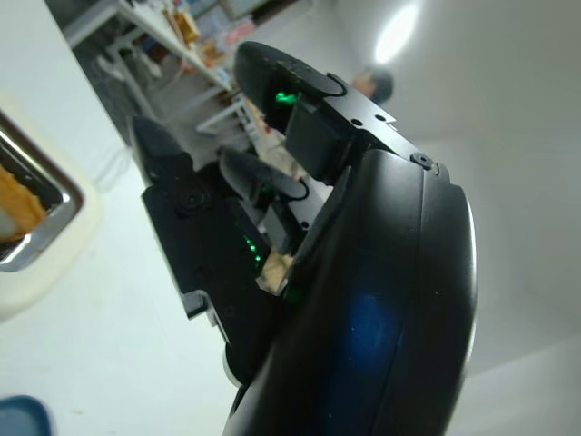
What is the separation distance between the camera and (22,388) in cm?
23.9

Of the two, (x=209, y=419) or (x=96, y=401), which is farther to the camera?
(x=209, y=419)

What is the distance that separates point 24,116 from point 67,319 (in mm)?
235

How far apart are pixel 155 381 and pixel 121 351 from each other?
6.7 centimetres

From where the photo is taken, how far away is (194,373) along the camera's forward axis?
443 millimetres

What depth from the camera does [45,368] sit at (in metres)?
0.265

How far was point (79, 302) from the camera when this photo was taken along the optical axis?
1.072 feet

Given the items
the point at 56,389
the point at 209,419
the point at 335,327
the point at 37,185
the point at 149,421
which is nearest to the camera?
the point at 335,327

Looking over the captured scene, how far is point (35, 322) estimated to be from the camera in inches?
10.92

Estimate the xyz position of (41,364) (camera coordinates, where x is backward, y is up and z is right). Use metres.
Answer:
(-0.263, -0.148, -0.239)

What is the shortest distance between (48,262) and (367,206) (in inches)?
6.65

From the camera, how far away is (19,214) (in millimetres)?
149

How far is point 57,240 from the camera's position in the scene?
0.511ft

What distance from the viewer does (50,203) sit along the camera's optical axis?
0.169m

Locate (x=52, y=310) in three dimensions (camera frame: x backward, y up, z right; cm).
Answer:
(-29.7, -10.5, -25.3)

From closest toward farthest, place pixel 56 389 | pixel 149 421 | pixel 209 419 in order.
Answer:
pixel 56 389
pixel 149 421
pixel 209 419

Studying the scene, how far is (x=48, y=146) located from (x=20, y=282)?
10.1cm

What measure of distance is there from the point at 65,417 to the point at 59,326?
9.0cm

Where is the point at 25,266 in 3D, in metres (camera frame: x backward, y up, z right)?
(-0.135, -0.026, -0.129)

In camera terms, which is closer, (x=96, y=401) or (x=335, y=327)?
(x=335, y=327)

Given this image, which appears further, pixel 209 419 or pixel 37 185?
pixel 209 419

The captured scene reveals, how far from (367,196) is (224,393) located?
1.784ft

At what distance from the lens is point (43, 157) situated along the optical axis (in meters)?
0.176
